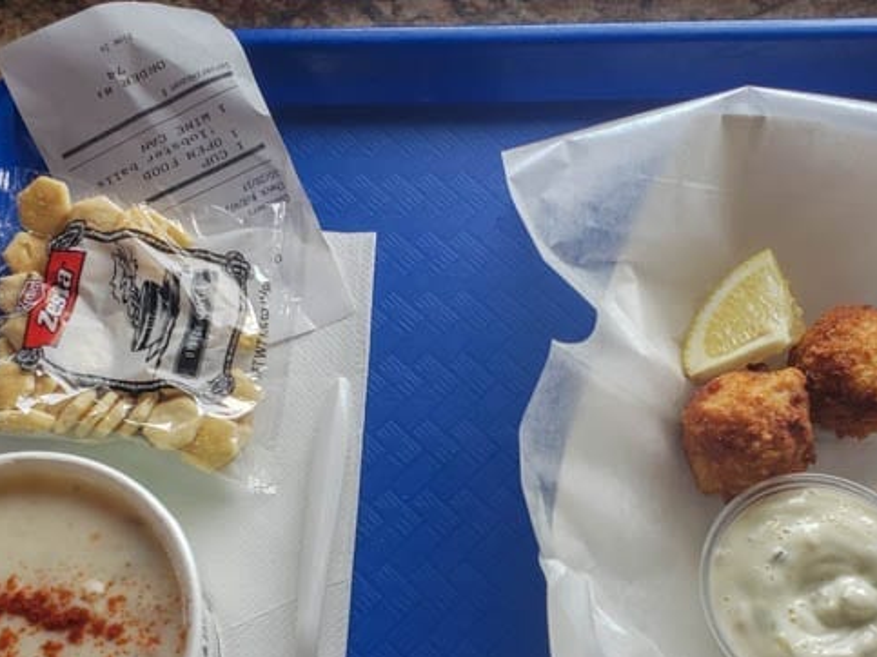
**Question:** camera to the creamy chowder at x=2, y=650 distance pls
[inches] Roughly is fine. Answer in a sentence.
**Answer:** The estimated depth of the creamy chowder at x=2, y=650 from the camera is 15 in.

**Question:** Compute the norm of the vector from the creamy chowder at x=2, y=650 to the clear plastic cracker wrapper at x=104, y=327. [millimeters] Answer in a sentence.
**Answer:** The vector from the creamy chowder at x=2, y=650 to the clear plastic cracker wrapper at x=104, y=327 has a length of 115 mm.

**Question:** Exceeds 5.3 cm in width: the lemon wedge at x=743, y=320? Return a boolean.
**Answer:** false

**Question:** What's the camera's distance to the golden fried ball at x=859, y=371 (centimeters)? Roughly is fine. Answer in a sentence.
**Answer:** The golden fried ball at x=859, y=371 is at a depth of 42 cm.

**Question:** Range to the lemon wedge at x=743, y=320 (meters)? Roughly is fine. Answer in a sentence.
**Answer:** The camera sees the lemon wedge at x=743, y=320 at a depth of 0.44 m.

